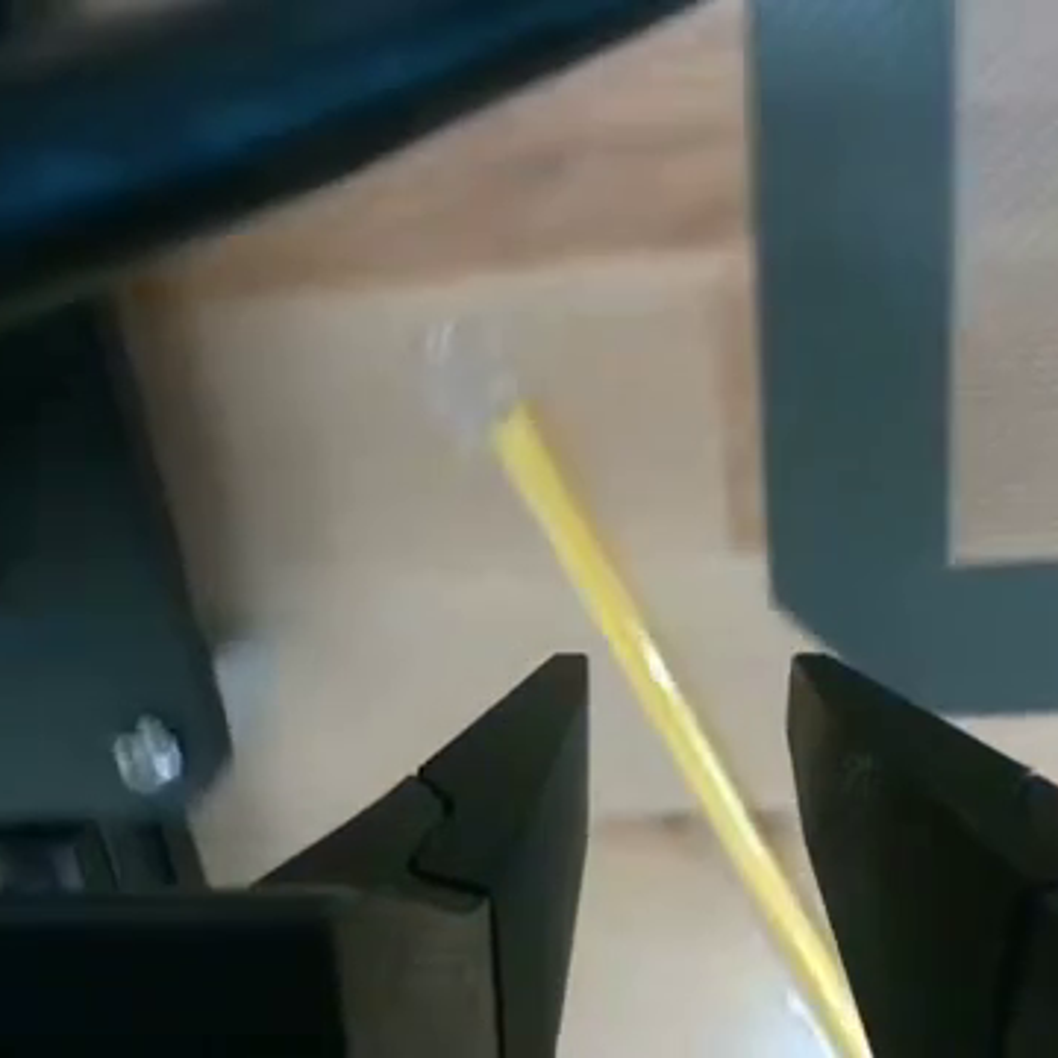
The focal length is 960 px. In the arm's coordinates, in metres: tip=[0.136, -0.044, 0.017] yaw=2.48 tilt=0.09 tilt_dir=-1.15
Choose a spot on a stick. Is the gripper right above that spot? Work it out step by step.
Stick: at (618, 615)
Spot straight below the gripper: (694, 579)
Gap right in the picture ≈ -0.012 m
Gap up in the picture ≈ -0.007 m
Picture right, in the arm's axes = (cos(yaw), sin(yaw)) = (cos(2.48), sin(2.48)) = (-0.789, 0.614)
Picture up, in the arm's axes = (-sin(yaw), cos(yaw)) = (-0.614, -0.789)
Move = gap right × picture right + gap up × picture up = -0.012 × (-0.789, 0.614) + (-0.007) × (-0.614, -0.789) = (0.014, -0.002) m
Target = tip + move = (0.136, -0.044) + (0.014, -0.002) = (0.150, -0.046) m
Length of the move = √(0.014² + (-0.002)²) = 0.014 m
Lined up (within 0.02 m)? 0.014 < 0.02, so yes
